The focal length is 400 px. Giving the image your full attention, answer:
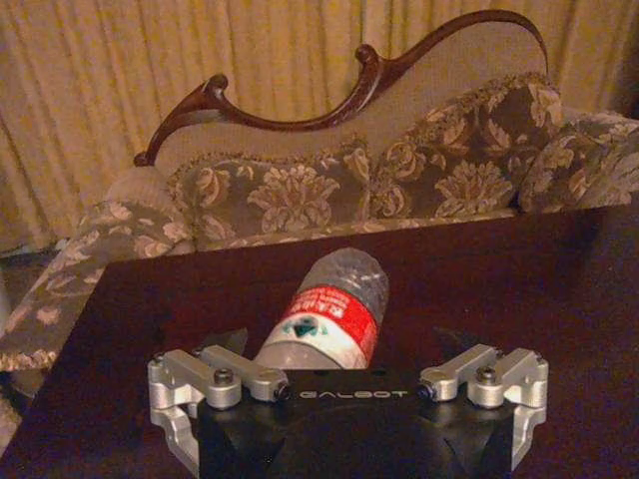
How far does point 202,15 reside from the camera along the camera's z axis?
1.76 metres

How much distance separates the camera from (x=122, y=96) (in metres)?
1.85

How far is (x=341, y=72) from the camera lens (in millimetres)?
1977

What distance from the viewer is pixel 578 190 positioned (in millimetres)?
1185

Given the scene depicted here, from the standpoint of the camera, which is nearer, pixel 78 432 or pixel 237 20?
pixel 78 432

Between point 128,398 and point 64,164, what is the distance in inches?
80.67

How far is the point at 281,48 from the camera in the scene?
1.90m

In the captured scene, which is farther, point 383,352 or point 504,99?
point 504,99

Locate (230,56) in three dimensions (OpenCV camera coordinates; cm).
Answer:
(-43.1, -89.1, 185.3)

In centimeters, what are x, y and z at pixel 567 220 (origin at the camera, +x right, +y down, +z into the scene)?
(30.1, -3.0, 47.7)

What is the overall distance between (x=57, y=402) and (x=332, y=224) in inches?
46.29

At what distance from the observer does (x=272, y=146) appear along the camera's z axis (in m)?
1.48

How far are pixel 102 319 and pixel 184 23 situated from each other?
5.973 feet

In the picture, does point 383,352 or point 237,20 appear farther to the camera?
point 237,20

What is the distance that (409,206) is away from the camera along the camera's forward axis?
1.42 meters

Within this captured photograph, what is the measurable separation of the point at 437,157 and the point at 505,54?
55.2cm

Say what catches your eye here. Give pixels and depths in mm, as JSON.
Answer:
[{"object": "bottle", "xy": [329, 310], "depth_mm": 238}, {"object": "sofa", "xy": [301, 195], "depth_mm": 1357}]

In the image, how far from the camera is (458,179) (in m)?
1.41
